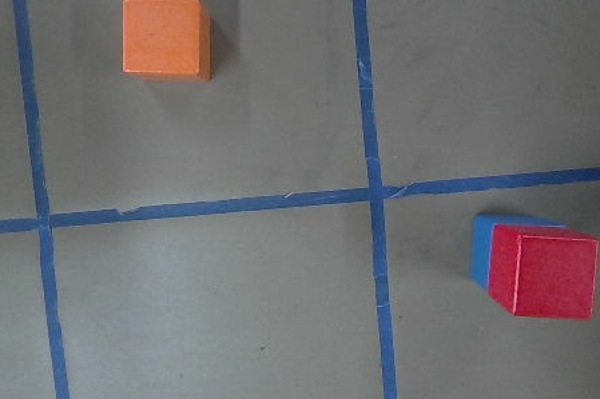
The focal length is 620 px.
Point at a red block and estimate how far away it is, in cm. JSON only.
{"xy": [544, 266], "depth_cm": 36.4}
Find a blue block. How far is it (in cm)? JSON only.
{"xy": [484, 222], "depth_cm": 43.7}
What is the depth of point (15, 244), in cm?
46.0
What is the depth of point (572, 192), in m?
0.457
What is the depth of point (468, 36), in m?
0.447
